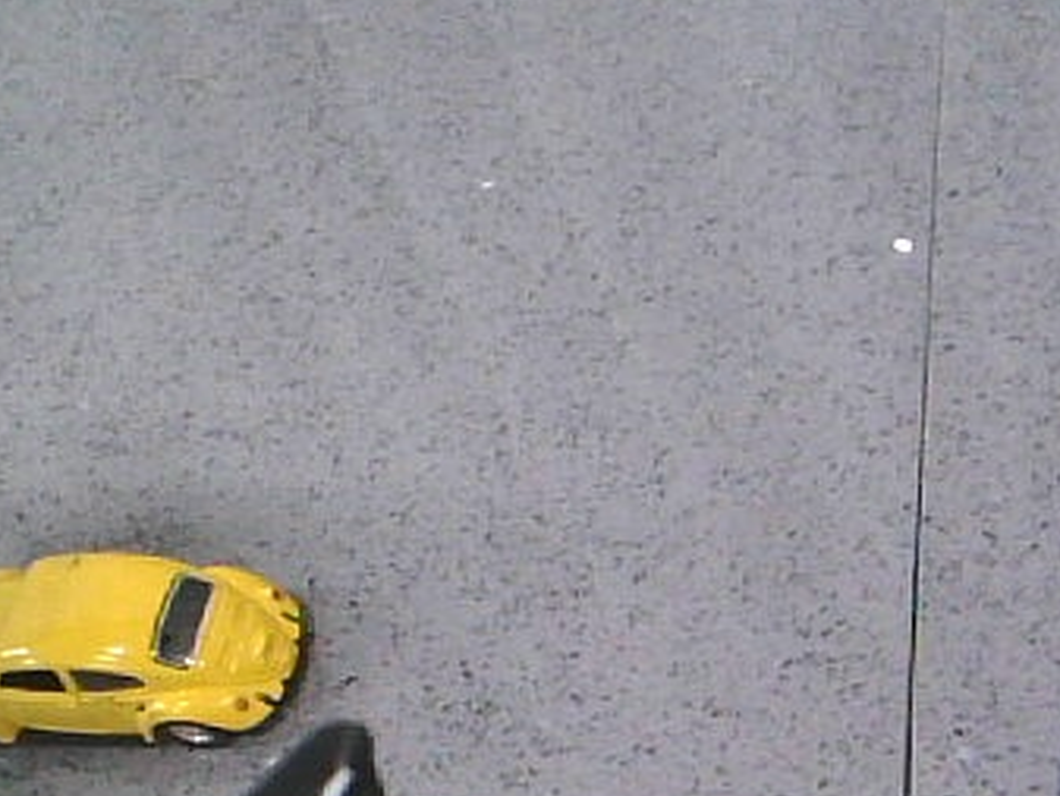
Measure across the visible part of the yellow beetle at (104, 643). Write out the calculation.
Real size ≈ 4.7 cm
Edge pixels: (103, 554), (106, 734)
Size in the image = √((106 − 103)² + (734 − 554)²) = 180 px
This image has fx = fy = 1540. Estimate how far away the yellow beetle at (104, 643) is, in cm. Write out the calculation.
Distance from the camera = focal length × real size ÷ size in the image = 1540 × 4.7 ÷ 180 = 40.2 cm
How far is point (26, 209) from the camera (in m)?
0.569
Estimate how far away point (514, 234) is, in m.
0.514
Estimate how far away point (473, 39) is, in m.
0.583
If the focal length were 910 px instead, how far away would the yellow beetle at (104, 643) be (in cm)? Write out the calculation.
Distance from the camera = focal length × real size ÷ size in the image = 910 × 4.7 ÷ 180 = 23.8 cm
